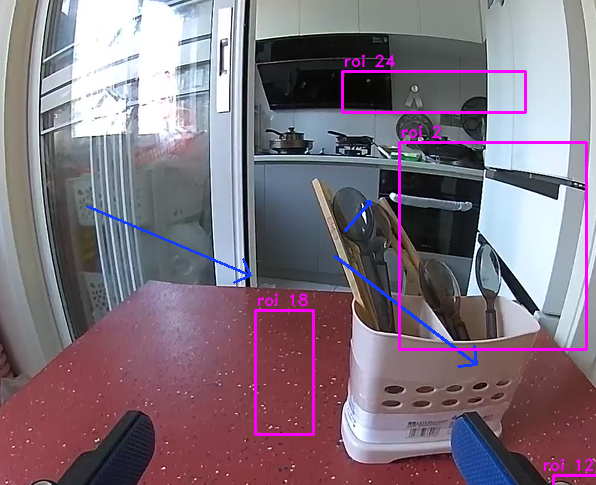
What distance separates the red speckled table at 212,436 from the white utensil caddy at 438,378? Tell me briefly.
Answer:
Around 212 mm.
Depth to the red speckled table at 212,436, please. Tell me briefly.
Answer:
Depth: 295 mm.
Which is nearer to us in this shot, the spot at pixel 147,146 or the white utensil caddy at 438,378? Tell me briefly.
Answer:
The white utensil caddy at 438,378 is the nearer one.
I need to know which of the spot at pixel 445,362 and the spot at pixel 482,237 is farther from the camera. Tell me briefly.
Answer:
It would be the spot at pixel 482,237.
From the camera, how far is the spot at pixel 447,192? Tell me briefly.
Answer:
Somewhere near 1873 mm.
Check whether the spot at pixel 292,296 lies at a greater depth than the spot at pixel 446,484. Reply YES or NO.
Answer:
YES
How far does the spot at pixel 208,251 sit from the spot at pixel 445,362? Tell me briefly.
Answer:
That's roughly 626 mm.
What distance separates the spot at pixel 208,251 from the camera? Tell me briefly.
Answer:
Roughly 775 mm.
